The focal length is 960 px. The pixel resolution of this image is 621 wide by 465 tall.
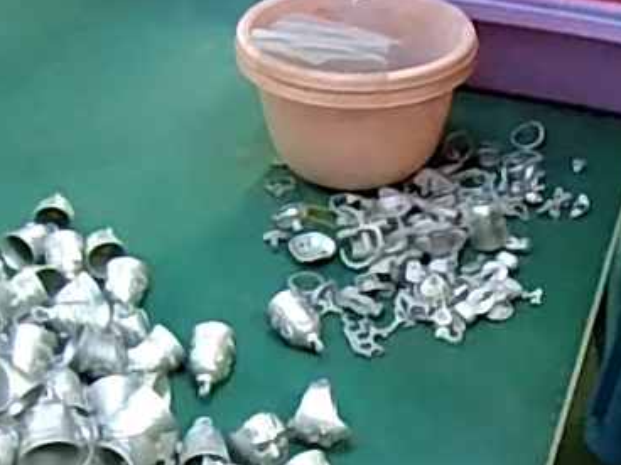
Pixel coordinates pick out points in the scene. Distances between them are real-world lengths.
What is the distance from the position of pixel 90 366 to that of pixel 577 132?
1.232 feet

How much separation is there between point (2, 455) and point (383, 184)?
32.4cm

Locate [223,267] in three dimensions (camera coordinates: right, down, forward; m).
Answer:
(-0.051, 0.021, 0.578)

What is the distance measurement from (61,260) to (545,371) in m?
0.280

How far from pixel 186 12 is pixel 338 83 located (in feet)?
1.117

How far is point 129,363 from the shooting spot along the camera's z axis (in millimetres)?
489

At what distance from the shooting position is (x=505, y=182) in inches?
24.46

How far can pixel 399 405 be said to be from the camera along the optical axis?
0.477 metres

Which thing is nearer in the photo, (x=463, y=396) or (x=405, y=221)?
(x=463, y=396)

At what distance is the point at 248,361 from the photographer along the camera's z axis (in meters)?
0.513

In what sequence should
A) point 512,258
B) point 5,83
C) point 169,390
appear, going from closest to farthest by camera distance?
1. point 169,390
2. point 512,258
3. point 5,83

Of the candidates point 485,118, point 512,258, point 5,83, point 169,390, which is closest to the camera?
point 169,390

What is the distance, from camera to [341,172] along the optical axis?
0.612 meters

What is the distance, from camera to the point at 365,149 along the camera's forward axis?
59.2 centimetres

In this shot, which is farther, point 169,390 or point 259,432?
point 169,390

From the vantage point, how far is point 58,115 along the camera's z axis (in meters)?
0.733

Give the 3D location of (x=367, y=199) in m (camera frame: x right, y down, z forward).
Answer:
(0.036, -0.021, 0.616)

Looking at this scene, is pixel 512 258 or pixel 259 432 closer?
pixel 259 432

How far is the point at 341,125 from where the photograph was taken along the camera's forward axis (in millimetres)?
574

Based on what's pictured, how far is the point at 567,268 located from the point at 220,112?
0.297m

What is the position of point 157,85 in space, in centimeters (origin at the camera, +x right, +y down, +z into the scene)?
(-11.9, -11.6, 76.4)

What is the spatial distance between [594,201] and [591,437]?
32.05 inches

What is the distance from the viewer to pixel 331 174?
614 mm
